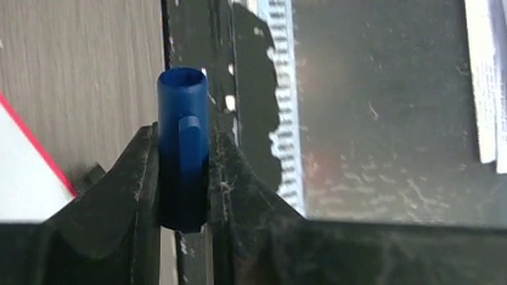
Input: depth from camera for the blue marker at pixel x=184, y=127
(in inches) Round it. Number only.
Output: 4
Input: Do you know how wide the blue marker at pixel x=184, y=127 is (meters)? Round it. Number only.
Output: 0.01
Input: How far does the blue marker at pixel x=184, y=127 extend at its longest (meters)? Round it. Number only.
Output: 0.04
